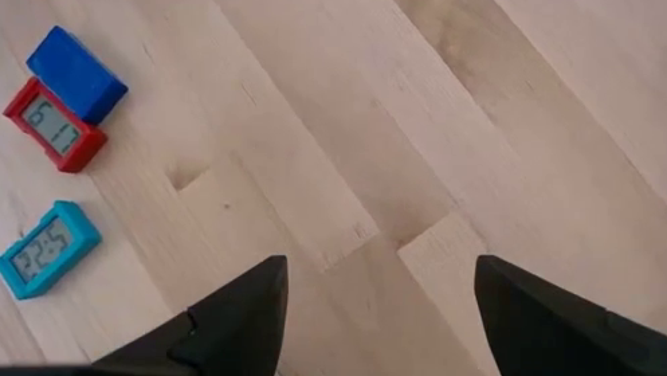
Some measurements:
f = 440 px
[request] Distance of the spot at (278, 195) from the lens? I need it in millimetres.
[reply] 281 mm
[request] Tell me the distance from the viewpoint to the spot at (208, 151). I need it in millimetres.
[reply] 293 mm
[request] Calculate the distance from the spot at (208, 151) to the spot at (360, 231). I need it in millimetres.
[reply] 114 mm
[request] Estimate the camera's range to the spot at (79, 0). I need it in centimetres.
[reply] 32.1 cm
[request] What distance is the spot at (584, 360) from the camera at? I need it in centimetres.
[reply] 6.4 cm
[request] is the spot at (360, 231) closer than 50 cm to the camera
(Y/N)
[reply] Y
